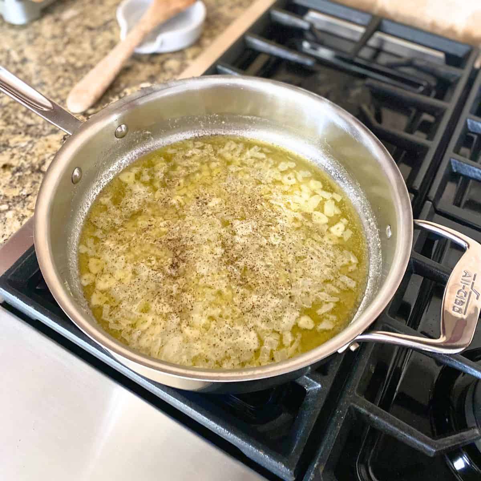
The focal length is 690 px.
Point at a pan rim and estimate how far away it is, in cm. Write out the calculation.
Pixel: (221, 372)
Opposite edges: (33, 225), (409, 257)
Size in pixels = sqrt((409 - 33)^2 + (257 - 225)^2) = 377 px
True size: about 28.3 cm
Depth = focal length * true size / size in pixels = 690 * 28.3 / 377 = 51.8 cm
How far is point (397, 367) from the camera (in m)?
0.573
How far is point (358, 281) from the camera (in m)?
0.625
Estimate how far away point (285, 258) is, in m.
0.629
